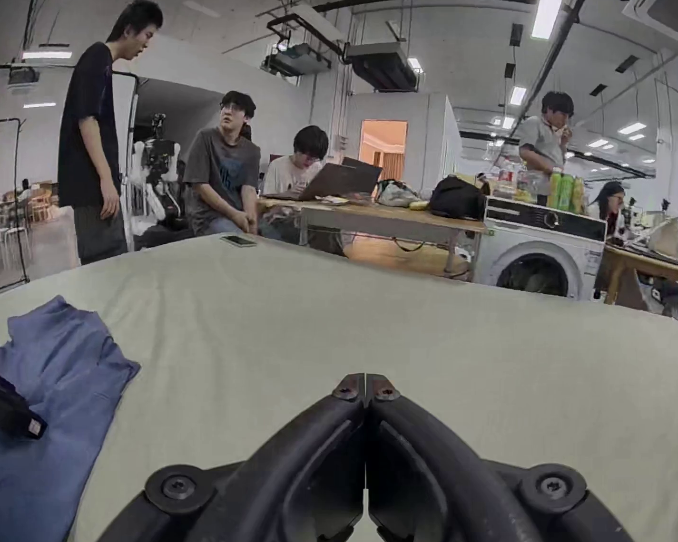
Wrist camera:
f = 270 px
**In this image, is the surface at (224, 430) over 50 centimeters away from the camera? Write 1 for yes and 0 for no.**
0

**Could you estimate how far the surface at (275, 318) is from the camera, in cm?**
Approximately 49.8 centimeters

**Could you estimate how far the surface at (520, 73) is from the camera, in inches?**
Approximately 189.5 inches

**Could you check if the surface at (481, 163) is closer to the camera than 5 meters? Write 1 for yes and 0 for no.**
0

